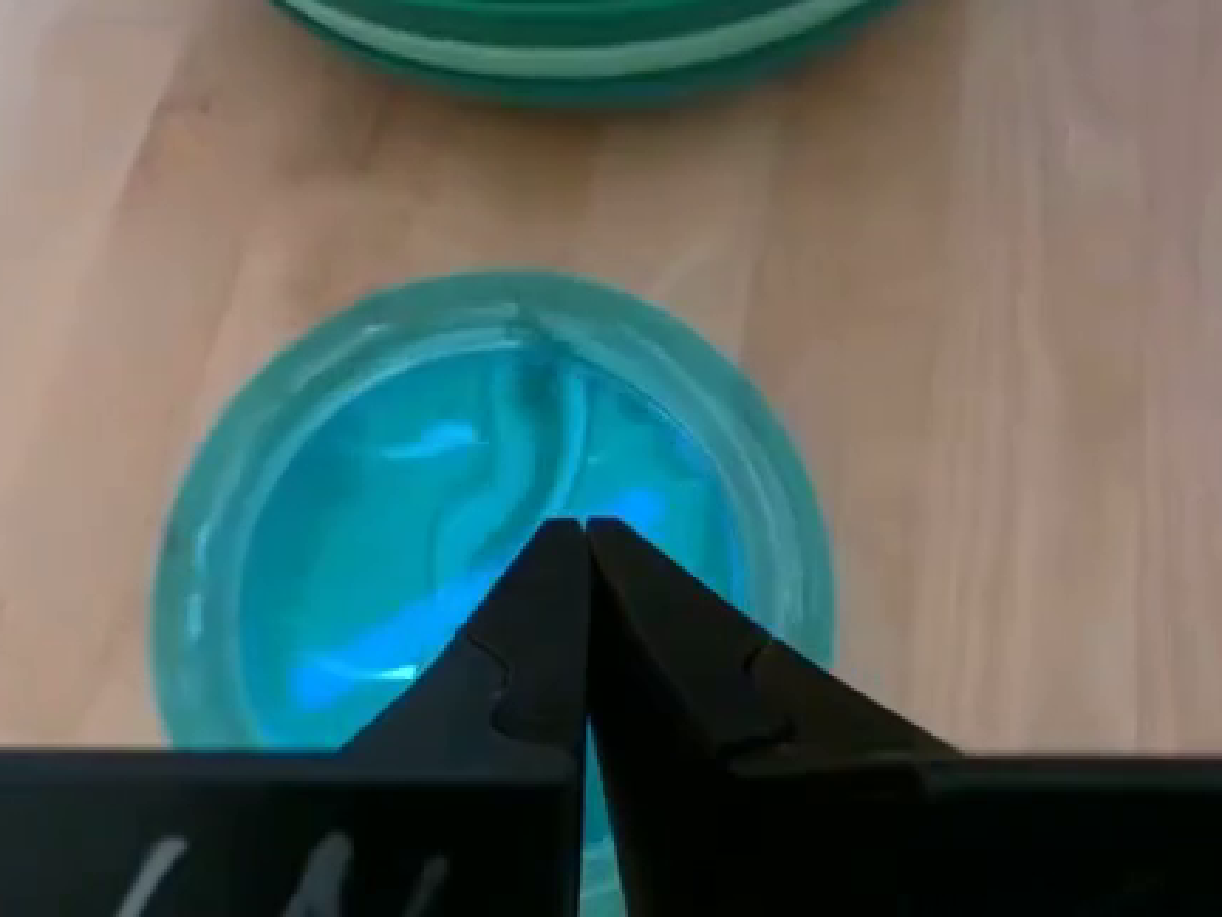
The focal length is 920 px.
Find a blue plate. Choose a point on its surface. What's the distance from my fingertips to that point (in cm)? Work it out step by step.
Where the fingertips would meet: at (581, 578), depth: about 11.0 cm
Blue plate: at (490, 510), depth: about 21.9 cm
Ahead = object depth - fingertip depth = 21.9 - 11.0 = 10.9 cm
Right of the fingertips: about -1.1 cm
Down from the fingertips: about 0.3 cm
Distance = sqrt(ahead^2 + right^2 + down^2) = sqrt(10.9^2 + (-1.1)^2 + 0.3^2) = 11.0 cm
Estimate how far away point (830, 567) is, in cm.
20.5
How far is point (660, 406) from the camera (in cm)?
22.1
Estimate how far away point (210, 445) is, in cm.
22.7
